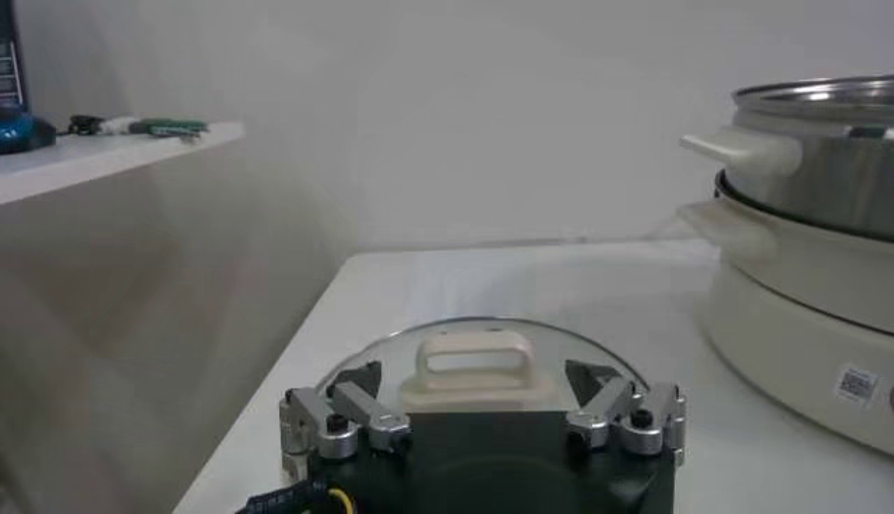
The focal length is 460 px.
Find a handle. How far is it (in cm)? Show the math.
Position in the image: (761, 154)
Edge pixels: (681, 138), (800, 161)
Span in the image = √((800 − 681)² + (161 − 138)²) = 121 px
Physical span ≈ 8.3 cm
Depth = focal length × physical span / span in the image = 460 × 8.3 / 121 = 31.6 cm
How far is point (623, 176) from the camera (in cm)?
64.7
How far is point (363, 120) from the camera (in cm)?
64.8
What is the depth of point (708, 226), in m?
0.341
